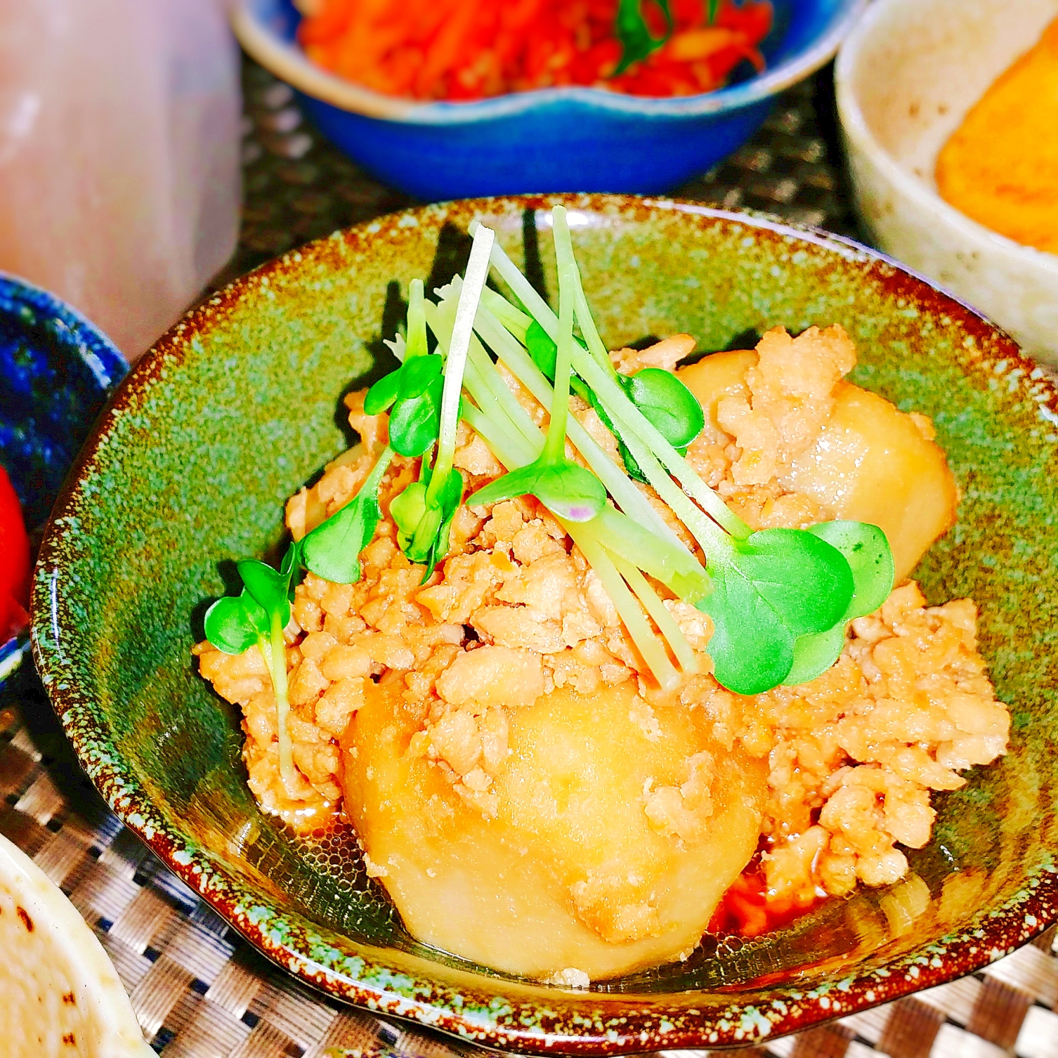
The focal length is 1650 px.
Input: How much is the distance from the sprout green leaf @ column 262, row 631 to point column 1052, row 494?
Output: 10.5 cm
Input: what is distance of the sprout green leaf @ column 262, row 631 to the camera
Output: 21.2 cm
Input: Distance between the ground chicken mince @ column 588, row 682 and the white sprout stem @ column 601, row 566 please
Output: 1.4 cm
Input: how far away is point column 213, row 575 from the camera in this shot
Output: 22.9 cm
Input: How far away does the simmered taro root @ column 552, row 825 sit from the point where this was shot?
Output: 19.1 cm
